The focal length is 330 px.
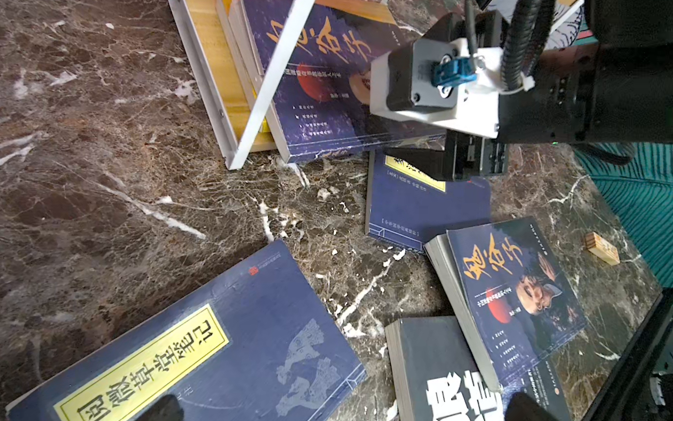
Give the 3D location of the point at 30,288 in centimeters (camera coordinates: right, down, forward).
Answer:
(-19.2, 4.6, 20.9)

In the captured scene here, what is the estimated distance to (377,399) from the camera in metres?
0.277

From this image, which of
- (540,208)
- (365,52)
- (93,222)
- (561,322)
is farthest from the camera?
(540,208)

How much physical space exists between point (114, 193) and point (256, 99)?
0.426 ft

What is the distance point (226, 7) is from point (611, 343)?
2.066ft

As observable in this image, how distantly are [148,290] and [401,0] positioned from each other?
1.984ft

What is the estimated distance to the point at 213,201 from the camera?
28.7 cm

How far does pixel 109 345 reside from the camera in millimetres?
190

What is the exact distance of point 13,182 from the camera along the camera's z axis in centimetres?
22.9

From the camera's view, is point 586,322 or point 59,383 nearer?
point 59,383

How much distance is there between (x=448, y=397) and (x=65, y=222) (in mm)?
331

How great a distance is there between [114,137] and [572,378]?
55.1cm

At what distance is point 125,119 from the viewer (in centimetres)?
28.3

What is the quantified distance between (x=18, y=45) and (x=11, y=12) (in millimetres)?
33

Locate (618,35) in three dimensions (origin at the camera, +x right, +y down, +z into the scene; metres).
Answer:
(0.137, -0.079, 0.161)

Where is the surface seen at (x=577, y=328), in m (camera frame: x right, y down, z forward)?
(0.304, 0.139, 0.407)

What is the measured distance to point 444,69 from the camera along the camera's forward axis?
18.1cm

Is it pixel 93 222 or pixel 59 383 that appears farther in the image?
pixel 93 222

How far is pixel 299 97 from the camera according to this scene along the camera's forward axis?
288 mm

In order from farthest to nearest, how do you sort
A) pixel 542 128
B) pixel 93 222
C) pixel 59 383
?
pixel 93 222 > pixel 542 128 > pixel 59 383

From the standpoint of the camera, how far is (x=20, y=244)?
0.216 m

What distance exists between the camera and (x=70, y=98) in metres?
0.270

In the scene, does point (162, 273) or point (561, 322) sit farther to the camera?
point (561, 322)
